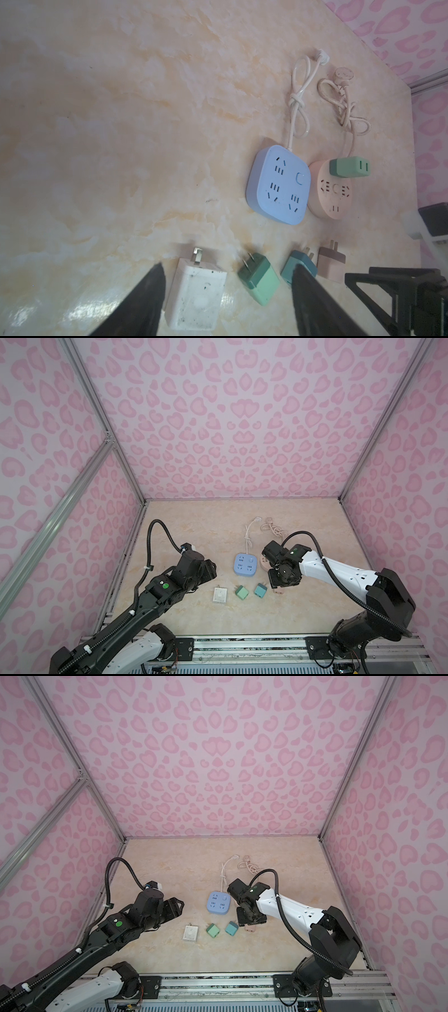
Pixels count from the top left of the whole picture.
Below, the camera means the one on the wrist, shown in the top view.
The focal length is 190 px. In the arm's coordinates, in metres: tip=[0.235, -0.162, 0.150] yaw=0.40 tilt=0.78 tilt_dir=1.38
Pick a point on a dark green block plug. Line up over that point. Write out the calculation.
Dark green block plug: pixel (349, 167)
Going straight down, the gripper lands at: (164, 233)
Gap right in the image ~ 0.272 m
Gap up in the image ~ 0.084 m
Image right, in the arm's axes = (cos(yaw), sin(yaw)) = (cos(0.40), sin(0.40)) = (0.921, 0.389)
Image up, in the arm's axes = (-sin(yaw), cos(yaw)) = (-0.389, 0.921)
Move = gap right * image right + gap up * image up = 0.272 * (0.921, 0.389) + 0.084 * (-0.389, 0.921) = (0.218, 0.183) m
Goal = tip + move = (0.235, -0.162) + (0.218, 0.183) = (0.453, 0.021) m
Length of the move = sqrt(0.218**2 + 0.183**2) = 0.285 m
Already lined up (within 0.02 m)? 0.285 >= 0.02, so no
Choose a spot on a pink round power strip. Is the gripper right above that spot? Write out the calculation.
Pink round power strip: pixel (330, 192)
Going straight down, the gripper lands at: (164, 233)
Gap right in the image ~ 0.272 m
Gap up in the image ~ 0.048 m
Image right, in the arm's axes = (cos(yaw), sin(yaw)) = (cos(0.40), sin(0.40)) = (0.921, 0.389)
Image up, in the arm's axes = (-sin(yaw), cos(yaw)) = (-0.389, 0.921)
Move = gap right * image right + gap up * image up = 0.272 * (0.921, 0.389) + 0.048 * (-0.389, 0.921) = (0.232, 0.150) m
Goal = tip + move = (0.235, -0.162) + (0.232, 0.150) = (0.467, -0.012) m
Length of the move = sqrt(0.232**2 + 0.150**2) = 0.276 m
Lined up (within 0.02 m)? 0.276 >= 0.02, so no
